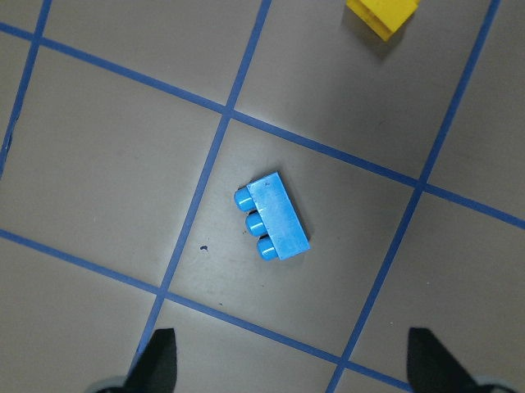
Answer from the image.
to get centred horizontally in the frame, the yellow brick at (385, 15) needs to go left.
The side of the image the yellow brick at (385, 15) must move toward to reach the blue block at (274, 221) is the left.
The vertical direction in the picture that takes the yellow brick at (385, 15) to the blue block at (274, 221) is down.
